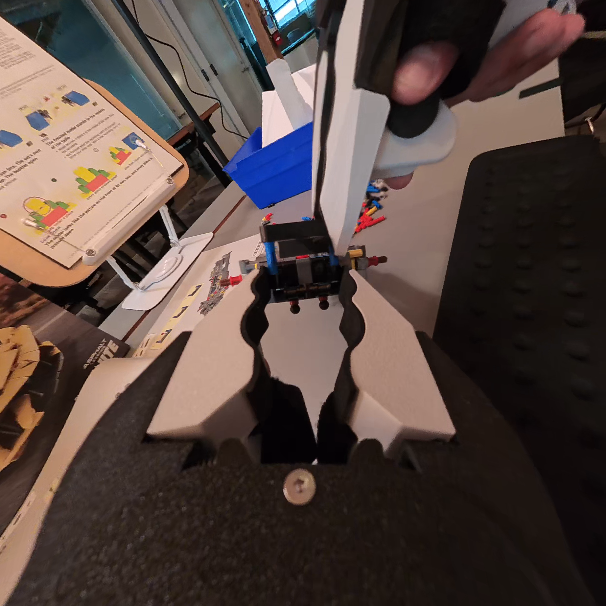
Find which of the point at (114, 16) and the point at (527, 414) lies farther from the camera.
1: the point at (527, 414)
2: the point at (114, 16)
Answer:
2
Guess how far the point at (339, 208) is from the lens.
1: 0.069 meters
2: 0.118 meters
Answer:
2
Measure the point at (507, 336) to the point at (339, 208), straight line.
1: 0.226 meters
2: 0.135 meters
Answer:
2
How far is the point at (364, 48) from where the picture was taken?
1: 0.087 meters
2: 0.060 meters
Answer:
1
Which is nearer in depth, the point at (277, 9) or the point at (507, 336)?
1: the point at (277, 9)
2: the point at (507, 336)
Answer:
2
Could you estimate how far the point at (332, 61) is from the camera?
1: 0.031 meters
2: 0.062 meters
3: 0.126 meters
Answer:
3
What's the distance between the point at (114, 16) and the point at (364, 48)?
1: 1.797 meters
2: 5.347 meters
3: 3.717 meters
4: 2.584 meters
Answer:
2
